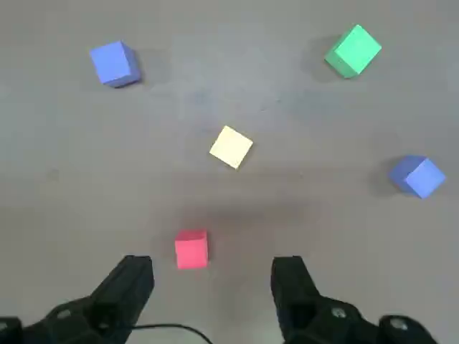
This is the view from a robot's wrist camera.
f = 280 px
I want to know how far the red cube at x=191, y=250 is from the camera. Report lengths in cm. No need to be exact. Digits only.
56

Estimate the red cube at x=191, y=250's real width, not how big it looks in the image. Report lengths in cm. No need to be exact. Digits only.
7

